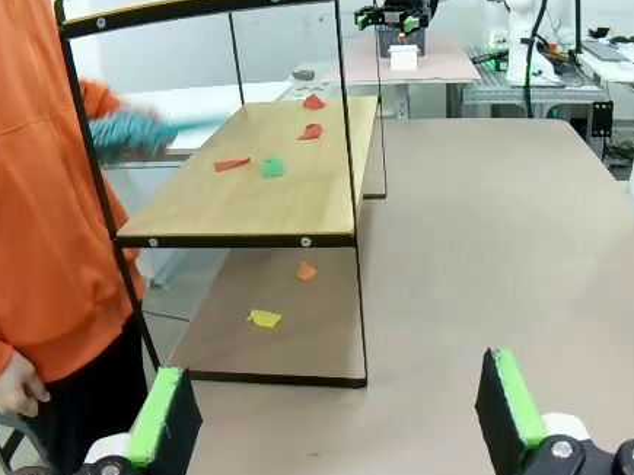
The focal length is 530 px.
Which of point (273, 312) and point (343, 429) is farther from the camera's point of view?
point (273, 312)

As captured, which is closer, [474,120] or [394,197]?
[394,197]

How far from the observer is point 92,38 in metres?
1.823

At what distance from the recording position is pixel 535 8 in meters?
1.781

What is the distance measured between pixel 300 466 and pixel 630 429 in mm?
281

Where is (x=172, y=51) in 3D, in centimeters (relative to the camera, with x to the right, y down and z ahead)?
(-72.8, -93.9, 249.3)

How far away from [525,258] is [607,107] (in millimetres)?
1615

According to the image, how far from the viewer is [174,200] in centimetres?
47.0

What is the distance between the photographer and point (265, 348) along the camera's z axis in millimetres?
524

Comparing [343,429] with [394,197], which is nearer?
[343,429]

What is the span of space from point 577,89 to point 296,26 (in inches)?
86.54

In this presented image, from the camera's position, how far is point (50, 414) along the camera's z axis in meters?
0.679

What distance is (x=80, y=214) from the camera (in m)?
0.630

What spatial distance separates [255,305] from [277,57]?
329.3 cm

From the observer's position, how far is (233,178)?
1.643 feet

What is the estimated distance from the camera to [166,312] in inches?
78.88

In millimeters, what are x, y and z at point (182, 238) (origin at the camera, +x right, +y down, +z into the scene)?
(-106, 1, 410)
